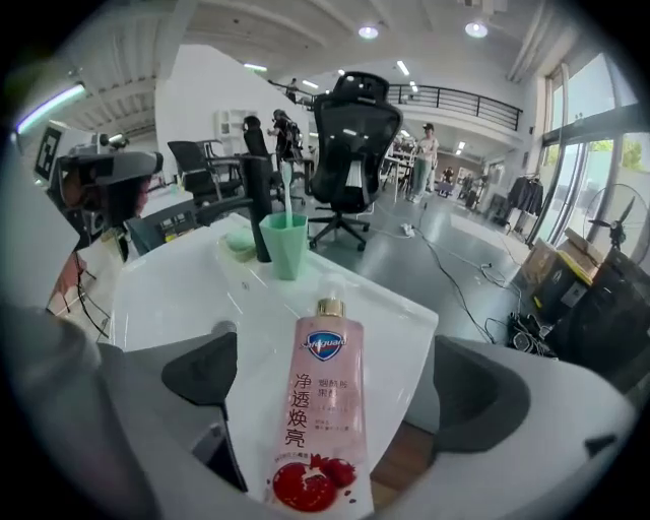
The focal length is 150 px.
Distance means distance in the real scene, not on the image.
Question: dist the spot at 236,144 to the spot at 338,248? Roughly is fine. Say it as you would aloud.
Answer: Three hundred seventy-nine centimetres.

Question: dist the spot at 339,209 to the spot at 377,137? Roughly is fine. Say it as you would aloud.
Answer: Fifty-three centimetres.

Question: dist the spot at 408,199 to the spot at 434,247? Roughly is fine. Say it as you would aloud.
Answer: Two hundred eighteen centimetres.

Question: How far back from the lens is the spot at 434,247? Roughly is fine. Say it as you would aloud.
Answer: One hundred forty-three centimetres.

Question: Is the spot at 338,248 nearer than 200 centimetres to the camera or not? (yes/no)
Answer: Yes.

